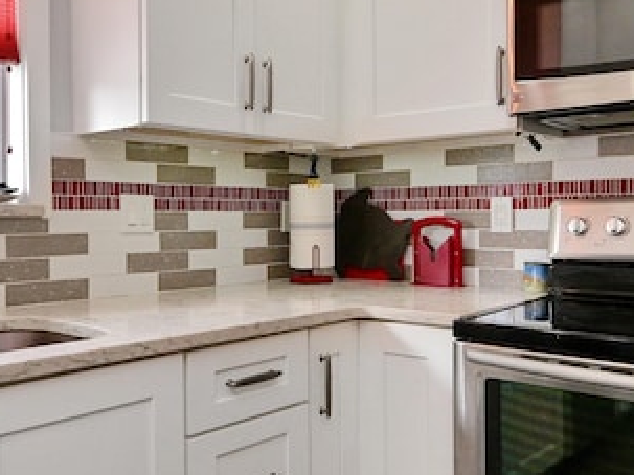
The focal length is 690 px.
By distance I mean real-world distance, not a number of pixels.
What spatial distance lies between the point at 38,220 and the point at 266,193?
0.90 meters

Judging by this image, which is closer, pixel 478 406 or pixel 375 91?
pixel 478 406

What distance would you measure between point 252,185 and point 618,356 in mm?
1453

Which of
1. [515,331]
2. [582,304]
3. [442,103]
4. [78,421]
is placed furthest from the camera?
[442,103]

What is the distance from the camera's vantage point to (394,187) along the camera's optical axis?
8.16 feet

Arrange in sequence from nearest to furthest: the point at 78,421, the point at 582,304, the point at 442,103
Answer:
1. the point at 78,421
2. the point at 582,304
3. the point at 442,103

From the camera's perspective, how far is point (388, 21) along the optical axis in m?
2.16

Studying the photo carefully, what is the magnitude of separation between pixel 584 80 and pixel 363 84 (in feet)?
2.43

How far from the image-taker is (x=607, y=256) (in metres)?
1.71

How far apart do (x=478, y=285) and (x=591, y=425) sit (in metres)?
0.94

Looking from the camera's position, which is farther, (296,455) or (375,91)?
(375,91)

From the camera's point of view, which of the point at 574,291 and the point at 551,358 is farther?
the point at 574,291

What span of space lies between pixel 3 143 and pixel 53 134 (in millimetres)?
135

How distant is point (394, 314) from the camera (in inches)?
68.2

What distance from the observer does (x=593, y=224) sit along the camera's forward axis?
1.73 m

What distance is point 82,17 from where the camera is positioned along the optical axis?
186 centimetres

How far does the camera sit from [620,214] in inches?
66.9

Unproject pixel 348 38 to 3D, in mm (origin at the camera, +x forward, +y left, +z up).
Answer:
(2279, -98, 655)

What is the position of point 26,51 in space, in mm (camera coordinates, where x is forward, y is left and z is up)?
(1803, 788, 504)

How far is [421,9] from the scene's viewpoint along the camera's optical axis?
2088mm

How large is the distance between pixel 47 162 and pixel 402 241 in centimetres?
120

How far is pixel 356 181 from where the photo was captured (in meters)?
2.59

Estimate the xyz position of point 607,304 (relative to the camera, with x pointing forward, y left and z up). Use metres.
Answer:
(1.69, -0.68, -0.16)
